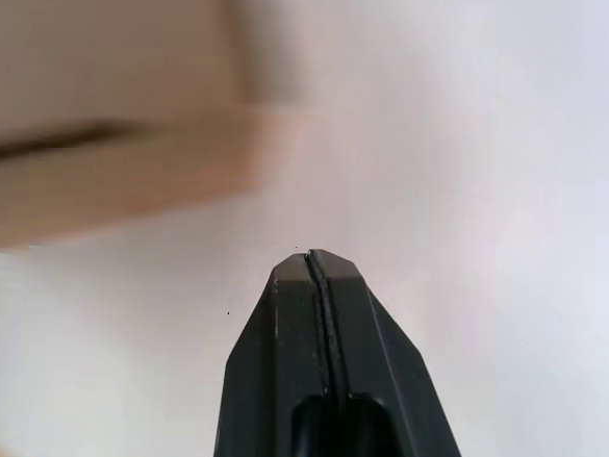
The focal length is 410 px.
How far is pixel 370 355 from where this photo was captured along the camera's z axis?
60 mm

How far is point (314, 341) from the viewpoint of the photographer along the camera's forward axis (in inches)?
2.47

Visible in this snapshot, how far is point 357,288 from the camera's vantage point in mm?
71

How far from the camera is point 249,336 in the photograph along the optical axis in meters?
0.066

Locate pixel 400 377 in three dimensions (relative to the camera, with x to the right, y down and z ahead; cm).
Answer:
(1.4, 2.2, 6.0)

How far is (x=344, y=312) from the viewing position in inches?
2.60

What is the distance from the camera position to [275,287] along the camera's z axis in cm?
7.2

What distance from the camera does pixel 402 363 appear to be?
62mm

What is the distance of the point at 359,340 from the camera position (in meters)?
0.062

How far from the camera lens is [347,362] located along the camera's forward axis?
59 millimetres
